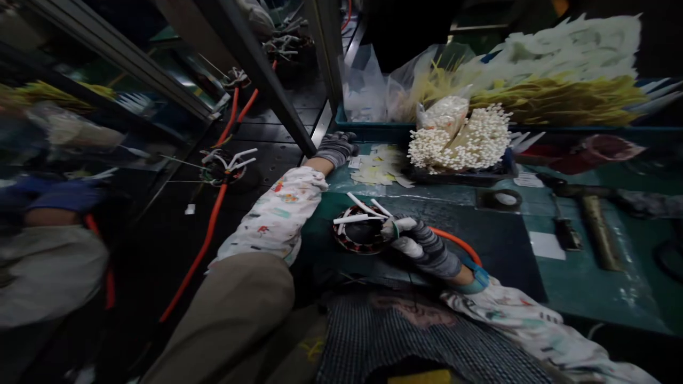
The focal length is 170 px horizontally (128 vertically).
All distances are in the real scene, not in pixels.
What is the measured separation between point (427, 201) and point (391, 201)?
0.08 m

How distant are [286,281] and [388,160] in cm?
40.4

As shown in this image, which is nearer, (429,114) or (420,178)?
(429,114)

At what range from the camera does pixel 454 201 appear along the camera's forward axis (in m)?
0.39

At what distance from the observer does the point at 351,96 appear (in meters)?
0.45

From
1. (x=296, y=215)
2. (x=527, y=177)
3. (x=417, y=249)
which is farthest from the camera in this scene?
(x=527, y=177)

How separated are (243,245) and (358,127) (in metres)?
0.41

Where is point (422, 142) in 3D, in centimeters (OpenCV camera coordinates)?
(15.4, -12.3, 31.0)

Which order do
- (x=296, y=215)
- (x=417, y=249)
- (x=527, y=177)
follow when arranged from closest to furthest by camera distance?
1. (x=417, y=249)
2. (x=296, y=215)
3. (x=527, y=177)

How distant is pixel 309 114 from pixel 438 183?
0.51 metres

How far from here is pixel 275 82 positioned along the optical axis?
25.3 cm

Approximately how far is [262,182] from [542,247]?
67.1cm

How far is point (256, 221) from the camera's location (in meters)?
0.26

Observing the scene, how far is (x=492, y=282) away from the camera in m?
0.25

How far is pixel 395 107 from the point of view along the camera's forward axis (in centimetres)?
40.7

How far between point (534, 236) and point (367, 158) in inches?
16.68

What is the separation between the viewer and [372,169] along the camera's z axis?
437 mm

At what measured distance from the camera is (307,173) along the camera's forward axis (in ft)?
1.06

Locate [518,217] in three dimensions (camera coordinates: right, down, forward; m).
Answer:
(0.387, 0.070, 0.360)

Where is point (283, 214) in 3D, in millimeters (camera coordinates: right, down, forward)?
(-90, 45, 272)

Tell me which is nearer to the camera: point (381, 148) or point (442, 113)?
point (442, 113)

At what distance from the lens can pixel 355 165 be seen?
45.9 cm

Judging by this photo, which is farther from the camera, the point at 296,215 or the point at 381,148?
the point at 381,148
